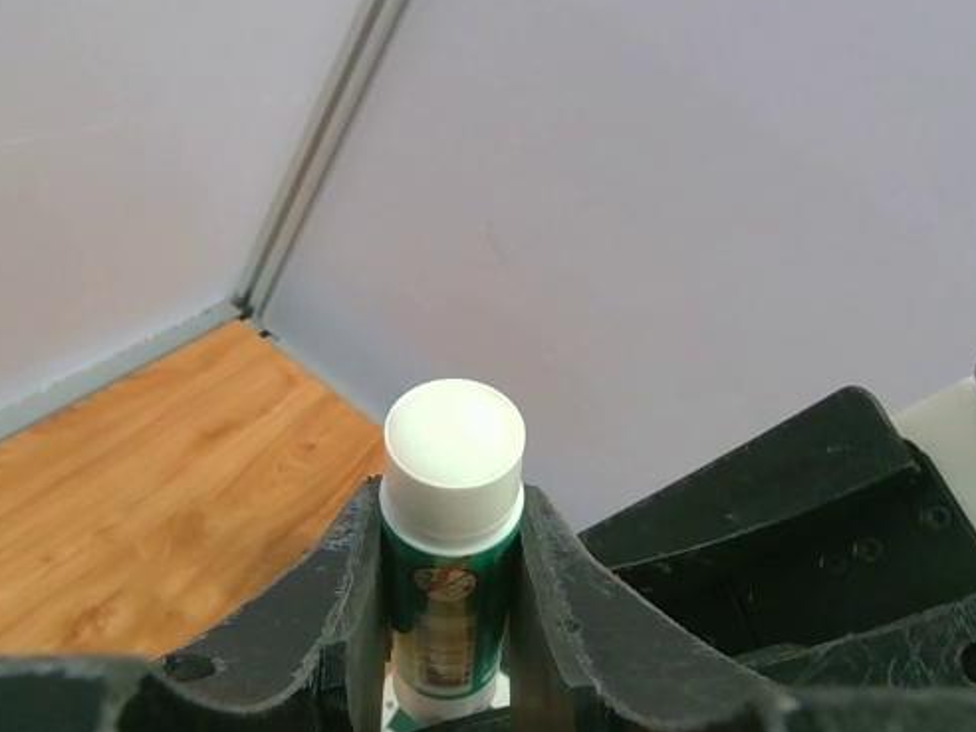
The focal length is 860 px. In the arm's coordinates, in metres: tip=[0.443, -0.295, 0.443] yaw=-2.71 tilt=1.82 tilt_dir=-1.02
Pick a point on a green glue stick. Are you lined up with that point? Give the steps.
Green glue stick: pixel (453, 574)
Spot straight below the gripper: below the image
Error right in the image ≈ -0.007 m
Error up in the image ≈ -0.032 m, after correcting for the viewing angle (in raw pixels, the point is above the landing spot)
Image right, in the arm's axes = (cos(yaw), sin(yaw)) = (cos(-2.71), sin(-2.71)) = (-0.908, -0.418)
Image up, in the arm's axes = (-sin(yaw), cos(yaw)) = (0.418, -0.908)
Move = error right × image right + error up × image up = -0.007 × (-0.908, -0.418) + (-0.032) × (0.418, -0.908) = (-0.007, 0.032) m
Goal = tip + move = (0.443, -0.295) + (-0.007, 0.032) = (0.436, -0.263) m
Distance to move = √((-0.007)² + 0.032²) = 0.033 m
Lined up (within 0.02 m)? 0.033 ≥ 0.02, so no
